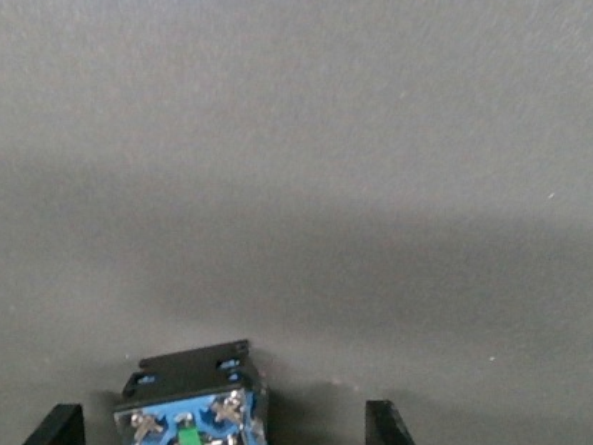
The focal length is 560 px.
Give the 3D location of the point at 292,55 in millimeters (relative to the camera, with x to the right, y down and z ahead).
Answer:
(-1, -42, 139)

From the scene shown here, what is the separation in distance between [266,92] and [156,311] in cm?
6.7

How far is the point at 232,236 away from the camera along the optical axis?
0.489 feet

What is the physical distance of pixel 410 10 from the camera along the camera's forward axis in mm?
138

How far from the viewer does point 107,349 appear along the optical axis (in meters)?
0.155

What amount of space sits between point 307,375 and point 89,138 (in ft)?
0.292

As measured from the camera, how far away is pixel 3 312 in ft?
0.495

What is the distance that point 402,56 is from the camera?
0.461ft

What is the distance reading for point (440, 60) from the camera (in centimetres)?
14.1

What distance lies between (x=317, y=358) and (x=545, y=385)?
6.7cm

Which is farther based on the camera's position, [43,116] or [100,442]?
[100,442]

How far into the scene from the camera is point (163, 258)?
0.149 metres

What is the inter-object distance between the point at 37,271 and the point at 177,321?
41 mm

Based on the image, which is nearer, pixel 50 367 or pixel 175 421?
pixel 175 421

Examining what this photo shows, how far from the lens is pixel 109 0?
0.440 feet

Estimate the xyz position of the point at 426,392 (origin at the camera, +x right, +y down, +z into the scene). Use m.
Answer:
(0.038, 0.049, 0.162)

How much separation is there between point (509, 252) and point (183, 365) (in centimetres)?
9.3

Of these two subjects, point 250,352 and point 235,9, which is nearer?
point 235,9

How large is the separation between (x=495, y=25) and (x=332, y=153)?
1.98 inches

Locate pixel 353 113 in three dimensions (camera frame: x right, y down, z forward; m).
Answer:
(0.014, -0.028, 0.143)

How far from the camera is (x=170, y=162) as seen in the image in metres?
0.144
